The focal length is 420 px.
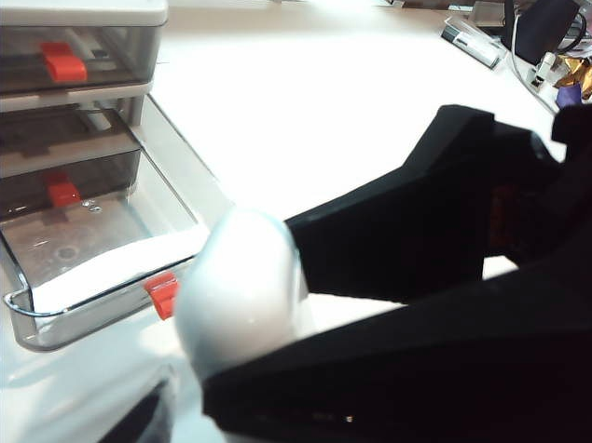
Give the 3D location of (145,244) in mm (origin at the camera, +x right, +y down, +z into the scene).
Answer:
(-115, 17, 327)

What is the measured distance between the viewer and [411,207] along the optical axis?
114 mm

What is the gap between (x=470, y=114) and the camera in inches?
4.38

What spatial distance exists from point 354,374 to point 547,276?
33 mm

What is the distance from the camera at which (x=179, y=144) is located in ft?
0.919

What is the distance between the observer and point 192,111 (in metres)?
0.455

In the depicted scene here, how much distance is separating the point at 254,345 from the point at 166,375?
0.226m

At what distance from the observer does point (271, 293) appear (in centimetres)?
7.3

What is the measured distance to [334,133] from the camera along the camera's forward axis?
1.758 ft

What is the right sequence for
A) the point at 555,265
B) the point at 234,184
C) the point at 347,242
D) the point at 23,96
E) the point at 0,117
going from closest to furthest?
the point at 555,265 < the point at 347,242 < the point at 23,96 < the point at 0,117 < the point at 234,184

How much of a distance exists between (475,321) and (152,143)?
0.928 ft

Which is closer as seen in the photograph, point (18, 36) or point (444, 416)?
point (444, 416)

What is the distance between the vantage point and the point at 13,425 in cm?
22.4

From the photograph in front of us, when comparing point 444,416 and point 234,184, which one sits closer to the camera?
point 444,416

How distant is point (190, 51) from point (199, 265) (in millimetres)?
512

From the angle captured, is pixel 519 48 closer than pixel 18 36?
No

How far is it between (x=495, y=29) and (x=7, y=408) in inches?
54.81

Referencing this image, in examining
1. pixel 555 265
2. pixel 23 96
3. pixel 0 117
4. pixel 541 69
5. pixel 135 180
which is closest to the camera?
pixel 555 265

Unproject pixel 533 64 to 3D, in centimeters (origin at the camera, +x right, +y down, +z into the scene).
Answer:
(63.8, -42.2, 113.1)

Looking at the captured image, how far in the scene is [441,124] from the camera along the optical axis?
0.380ft

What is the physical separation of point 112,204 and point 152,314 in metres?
0.102

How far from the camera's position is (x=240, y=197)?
396 millimetres

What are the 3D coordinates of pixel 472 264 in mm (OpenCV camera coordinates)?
(53, 13, 126)
